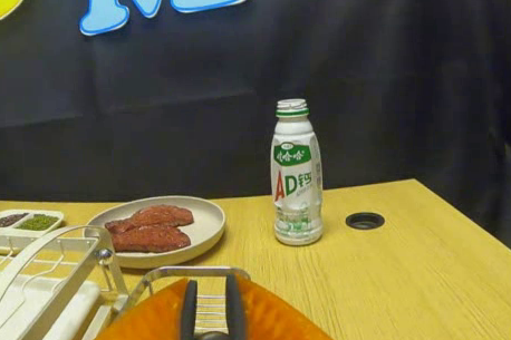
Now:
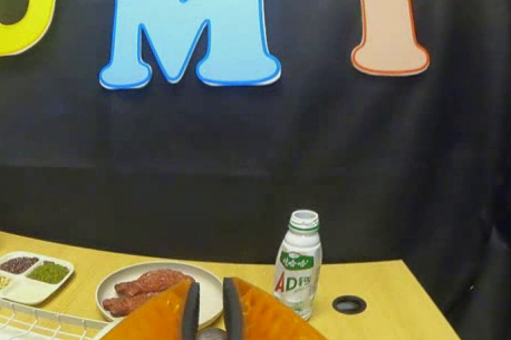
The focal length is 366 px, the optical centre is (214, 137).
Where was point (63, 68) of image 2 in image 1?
[45, 27]
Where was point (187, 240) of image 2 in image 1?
[182, 178]
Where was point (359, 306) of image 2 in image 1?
[377, 222]
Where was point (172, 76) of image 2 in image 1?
[148, 11]
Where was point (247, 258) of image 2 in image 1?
[246, 190]
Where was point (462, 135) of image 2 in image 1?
[449, 44]
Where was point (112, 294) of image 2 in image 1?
[101, 231]
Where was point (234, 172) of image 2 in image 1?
[222, 98]
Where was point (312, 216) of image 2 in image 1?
[299, 101]
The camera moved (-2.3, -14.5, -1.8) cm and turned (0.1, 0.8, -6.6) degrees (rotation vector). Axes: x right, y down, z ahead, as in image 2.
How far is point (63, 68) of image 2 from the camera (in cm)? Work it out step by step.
Match in image 1: (45, 27)
Lens distortion: too large to triangulate
Depth ≈ 66.7 cm
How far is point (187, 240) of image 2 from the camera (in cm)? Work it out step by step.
Match in image 1: (182, 178)
Lens distortion: too large to triangulate
Depth ≈ 67.9 cm
